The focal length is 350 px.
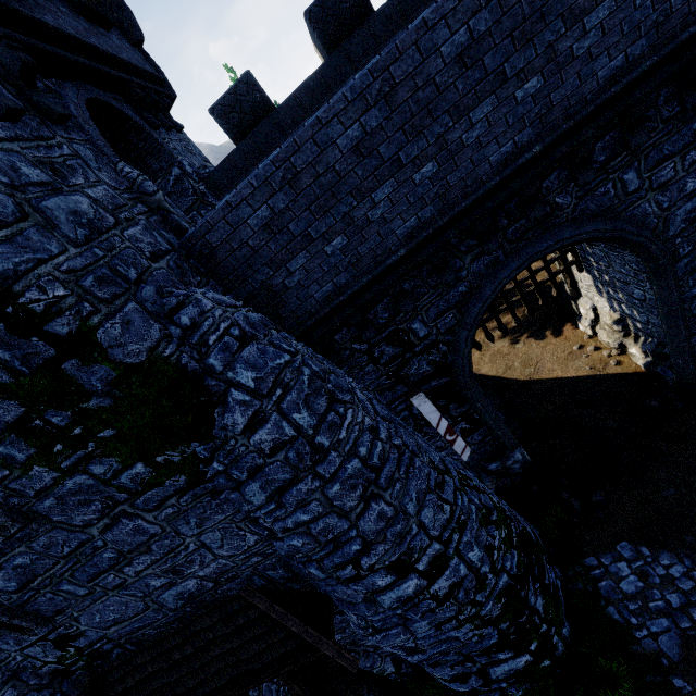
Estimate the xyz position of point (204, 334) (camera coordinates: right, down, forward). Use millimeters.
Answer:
(-1814, -172, 4414)

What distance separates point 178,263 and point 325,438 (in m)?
3.52

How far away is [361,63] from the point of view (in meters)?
7.78

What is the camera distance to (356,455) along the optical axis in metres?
5.16

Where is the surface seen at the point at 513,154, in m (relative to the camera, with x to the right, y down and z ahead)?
(2.75, -3.20, 5.77)

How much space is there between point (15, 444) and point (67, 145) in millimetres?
4010

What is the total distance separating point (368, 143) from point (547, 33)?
9.55ft

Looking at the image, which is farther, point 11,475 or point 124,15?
point 124,15

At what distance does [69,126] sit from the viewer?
514cm

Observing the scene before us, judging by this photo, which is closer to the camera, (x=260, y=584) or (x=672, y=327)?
(x=260, y=584)

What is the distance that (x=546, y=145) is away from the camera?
569cm

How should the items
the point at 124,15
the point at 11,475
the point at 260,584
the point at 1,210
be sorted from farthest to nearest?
the point at 124,15 > the point at 260,584 > the point at 11,475 > the point at 1,210

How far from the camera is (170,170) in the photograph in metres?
8.31

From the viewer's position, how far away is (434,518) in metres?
5.77

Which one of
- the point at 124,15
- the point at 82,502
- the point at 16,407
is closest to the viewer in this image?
the point at 16,407

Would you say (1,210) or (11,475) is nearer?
(1,210)

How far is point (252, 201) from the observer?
5.62 m

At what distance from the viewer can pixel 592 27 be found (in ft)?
16.5

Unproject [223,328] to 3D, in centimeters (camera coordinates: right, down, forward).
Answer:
(-162, -25, 452)

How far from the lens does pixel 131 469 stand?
4508 mm

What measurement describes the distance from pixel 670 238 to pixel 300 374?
8509 millimetres

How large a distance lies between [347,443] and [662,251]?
7.83 metres

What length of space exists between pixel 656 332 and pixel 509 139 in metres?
7.75
